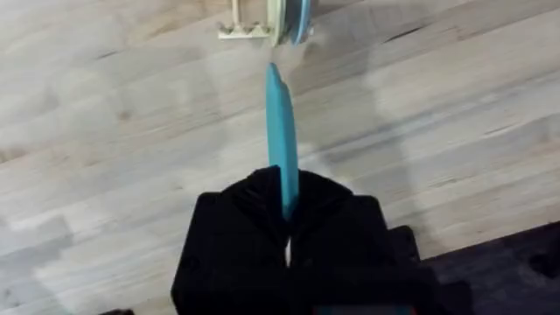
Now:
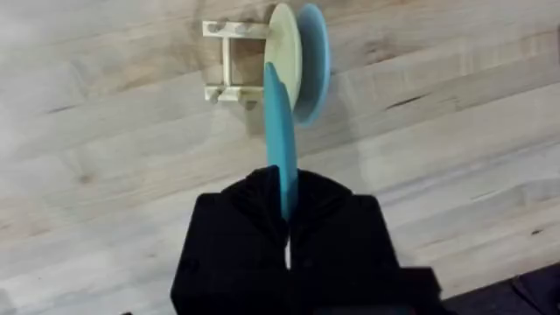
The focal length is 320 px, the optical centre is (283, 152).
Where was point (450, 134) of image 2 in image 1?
[454, 64]
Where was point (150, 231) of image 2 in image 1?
[178, 164]
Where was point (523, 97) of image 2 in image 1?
[531, 22]
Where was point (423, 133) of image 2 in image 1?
[425, 64]
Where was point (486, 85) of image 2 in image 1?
[487, 12]
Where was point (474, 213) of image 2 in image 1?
[492, 150]
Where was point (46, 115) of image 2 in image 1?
[96, 61]
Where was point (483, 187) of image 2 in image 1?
[498, 121]
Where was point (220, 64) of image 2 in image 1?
[230, 8]
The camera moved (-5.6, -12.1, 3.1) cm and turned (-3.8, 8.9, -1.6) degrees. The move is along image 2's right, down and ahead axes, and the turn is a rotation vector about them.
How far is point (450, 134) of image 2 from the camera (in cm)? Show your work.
Same point in image 1: (454, 64)
Lens distortion: small
With the camera's turn undone = (454, 64) rotated by (3.8, -8.9, 1.6) degrees = (400, 51)
Disparity in y = 51 - 134 = -83 px
Pixels from centre = 51 - 152 = -101 px
Depth = (focal length × move down - pixels from centre × move ahead) / disparity = (320 × (-12.1) - (-101) × 3.1) / (-83) = (-3872 - (-313.1)) / (-83) = -3558.9 / (-83) = 42.9 cm
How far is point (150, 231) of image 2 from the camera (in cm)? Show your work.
Same point in image 1: (178, 164)
Lens distortion: small
With the camera's turn undone = (178, 164) rotated by (3.8, -8.9, 1.6) degrees = (119, 139)
Disparity in y = 139 - 231 = -92 px
Pixels from centre = 139 - 152 = -13 px
Depth = (focal length × move down - pixels from centre × move ahead) / disparity = (320 × (-12.1) - (-13) × 3.1) / (-92) = (-3872 - (-40.3)) / (-92) = -3831.7 / (-92) = 41.6 cm
